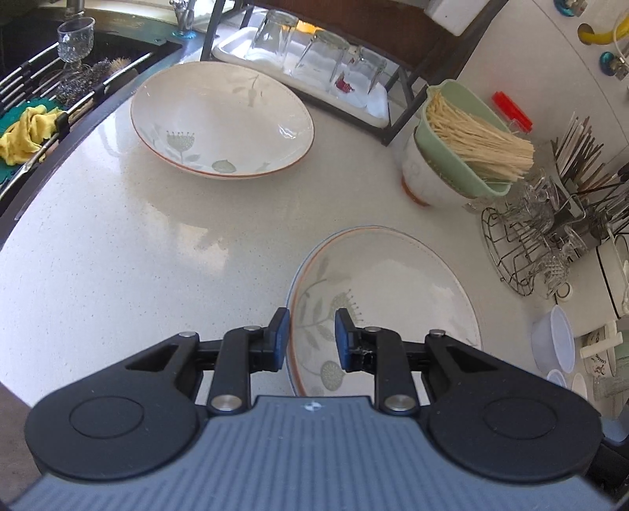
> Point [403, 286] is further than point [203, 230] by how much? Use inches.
1.6 in more distance.
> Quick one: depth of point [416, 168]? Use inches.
12.1 in, roughly.
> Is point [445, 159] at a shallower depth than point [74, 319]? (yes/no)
no
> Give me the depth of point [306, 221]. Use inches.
That's 10.6 in.
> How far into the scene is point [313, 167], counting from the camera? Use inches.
The camera is 12.1 in from point [313, 167].
